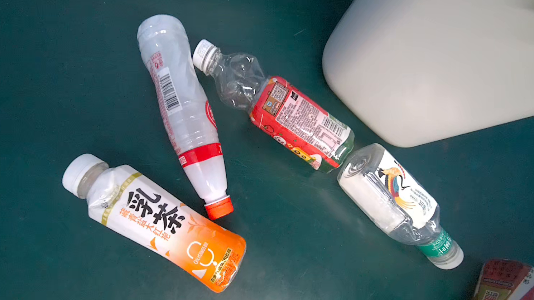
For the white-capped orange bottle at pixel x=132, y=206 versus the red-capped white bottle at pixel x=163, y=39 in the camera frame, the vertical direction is down.
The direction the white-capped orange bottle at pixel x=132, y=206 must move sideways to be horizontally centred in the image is right.
